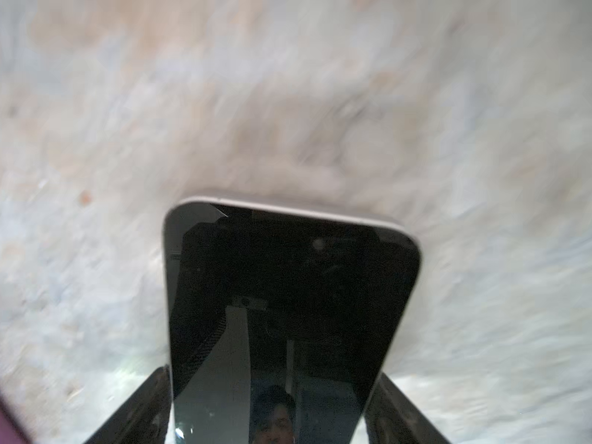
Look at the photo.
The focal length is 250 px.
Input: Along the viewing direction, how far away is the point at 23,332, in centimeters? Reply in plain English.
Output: The distance between the lens and the point at 23,332 is 7.7cm.
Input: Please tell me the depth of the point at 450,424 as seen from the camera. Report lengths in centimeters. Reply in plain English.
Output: The point at 450,424 lies at roughly 11.4cm from the camera.
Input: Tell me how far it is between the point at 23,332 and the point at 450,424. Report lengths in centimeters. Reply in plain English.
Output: The estimated distance from the point at 450,424 to the point at 23,332 is 17.9cm.
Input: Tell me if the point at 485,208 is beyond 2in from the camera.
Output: Yes.
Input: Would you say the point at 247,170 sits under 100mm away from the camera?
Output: Yes.
